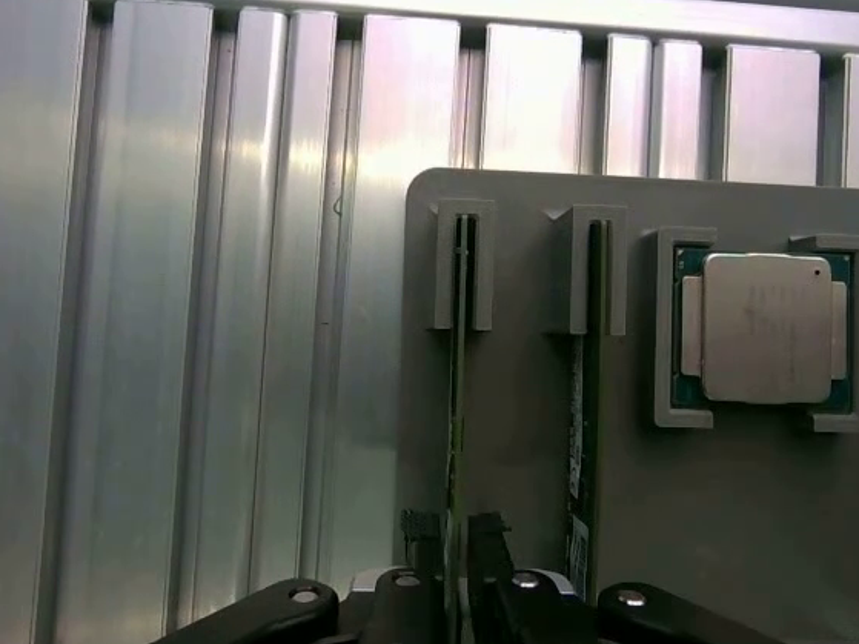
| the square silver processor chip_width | 3.8 centimetres |
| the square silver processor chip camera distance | 17.2 centimetres |
